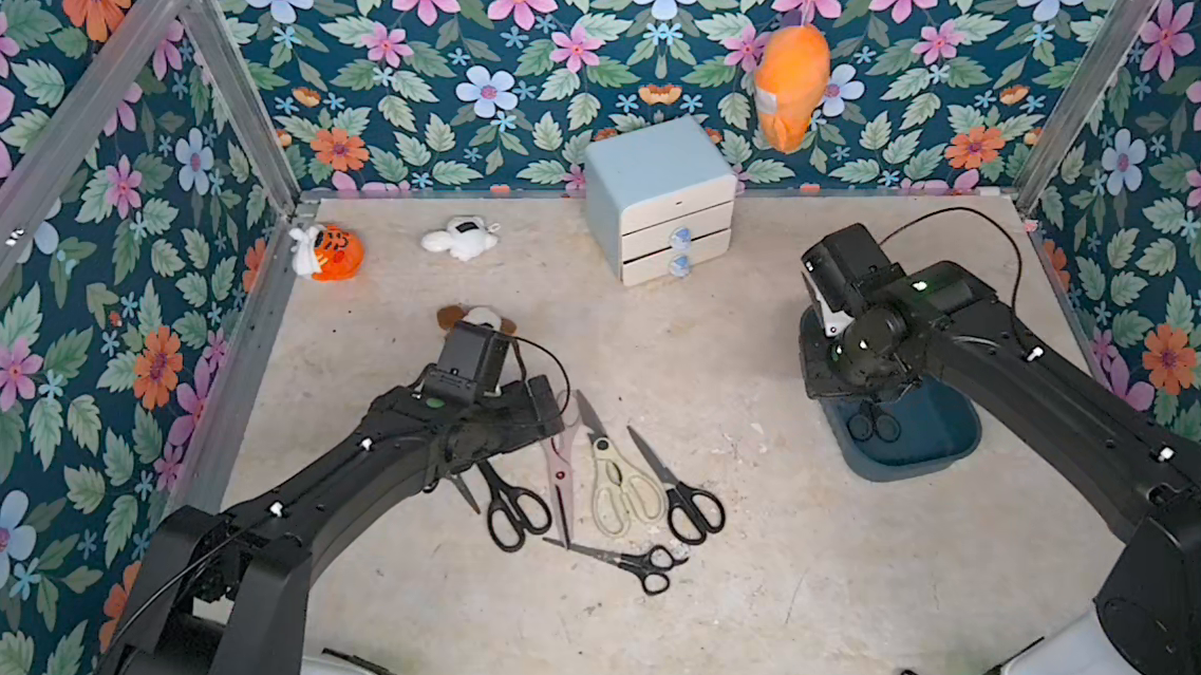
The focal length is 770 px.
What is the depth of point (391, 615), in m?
0.837
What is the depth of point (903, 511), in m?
0.906
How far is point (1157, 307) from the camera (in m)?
0.981
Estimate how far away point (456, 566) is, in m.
0.867
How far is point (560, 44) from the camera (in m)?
1.061
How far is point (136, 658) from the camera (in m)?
0.442
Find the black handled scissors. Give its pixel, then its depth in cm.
(694, 514), 90.1 cm
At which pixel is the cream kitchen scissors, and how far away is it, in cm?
(621, 488), 91.6 cm
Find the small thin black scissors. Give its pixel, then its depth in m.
(653, 566), 0.860 m
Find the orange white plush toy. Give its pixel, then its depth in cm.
(325, 252), 108.2 cm
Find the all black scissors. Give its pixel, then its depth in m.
(513, 511), 0.902 m
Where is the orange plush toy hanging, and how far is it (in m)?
(794, 74), 0.983 m
